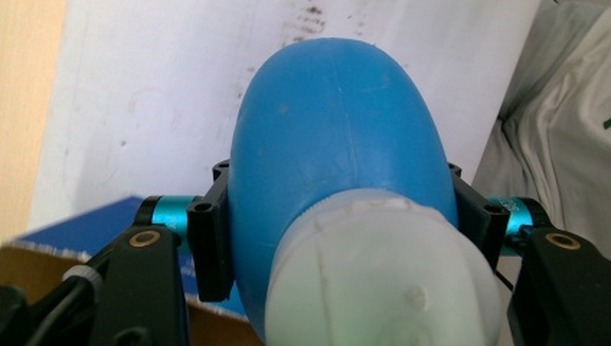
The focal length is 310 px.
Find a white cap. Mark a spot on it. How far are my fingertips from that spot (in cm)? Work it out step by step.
Where the fingertips would meet: pixel (332, 193), depth ≈ 11.4 cm
White cap: pixel (382, 280), depth ≈ 5.2 cm
Ahead = object depth − fingertip depth = 5.2 − 11.4 = -6.2 cm
Right of the fingertips ≈ 0.3 cm
Down from the fingertips ≈ 1.1 cm
Straight-line distance = √(ahead² + right² + down²) = √((-6.2)² + 0.3² + 1.1²) = 6.3 cm
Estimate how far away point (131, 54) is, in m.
0.351
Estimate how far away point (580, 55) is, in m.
0.446
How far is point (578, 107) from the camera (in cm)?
42.3
